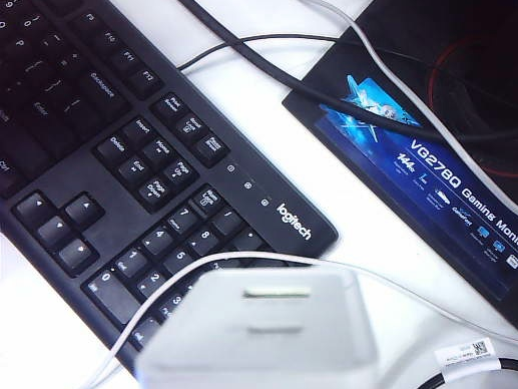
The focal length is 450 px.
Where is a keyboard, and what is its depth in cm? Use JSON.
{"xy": [130, 181], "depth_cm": 28.6}
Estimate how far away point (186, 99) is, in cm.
30.7
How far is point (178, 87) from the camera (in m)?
0.309
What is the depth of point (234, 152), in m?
0.304
